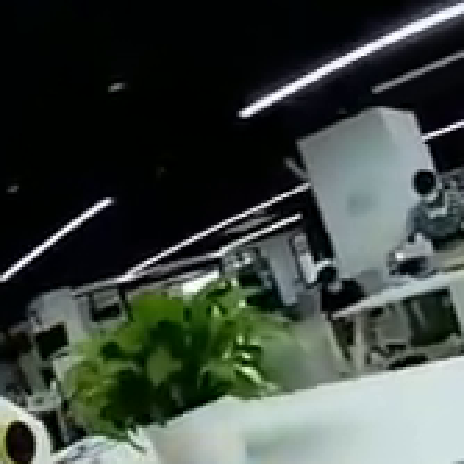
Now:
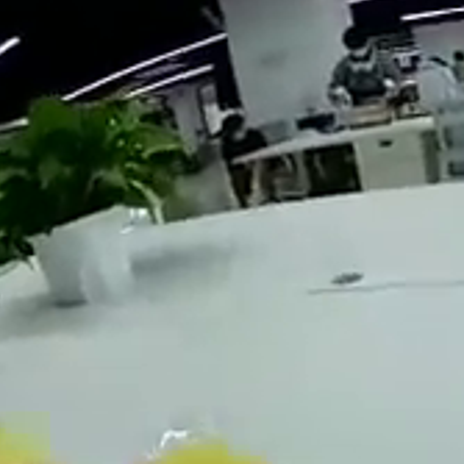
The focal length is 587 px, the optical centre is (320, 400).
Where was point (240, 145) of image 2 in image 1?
[338, 297]
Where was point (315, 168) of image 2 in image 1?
[415, 315]
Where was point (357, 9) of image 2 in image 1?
[432, 145]
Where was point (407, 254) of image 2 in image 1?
out of view
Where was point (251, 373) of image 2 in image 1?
out of view
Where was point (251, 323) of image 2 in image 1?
out of view
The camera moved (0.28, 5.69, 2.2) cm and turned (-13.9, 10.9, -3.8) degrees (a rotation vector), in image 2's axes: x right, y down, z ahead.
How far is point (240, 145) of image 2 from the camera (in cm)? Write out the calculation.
Match in image 1: (338, 297)
Lens distortion: too large to triangulate
Depth by eye ≈ 468.2 cm
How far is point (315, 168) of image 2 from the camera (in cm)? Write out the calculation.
Match in image 1: (415, 315)
Lens distortion: too large to triangulate
Depth by eye ≈ 400.1 cm
